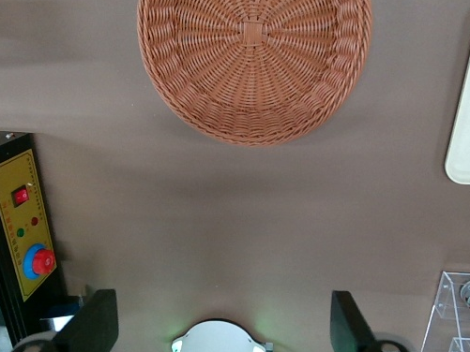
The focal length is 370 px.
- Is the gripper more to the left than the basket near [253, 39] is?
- Yes.
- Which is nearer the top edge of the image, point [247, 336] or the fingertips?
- The fingertips.
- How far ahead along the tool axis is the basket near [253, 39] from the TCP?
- 36.9 cm.
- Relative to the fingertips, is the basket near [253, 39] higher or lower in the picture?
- Higher.
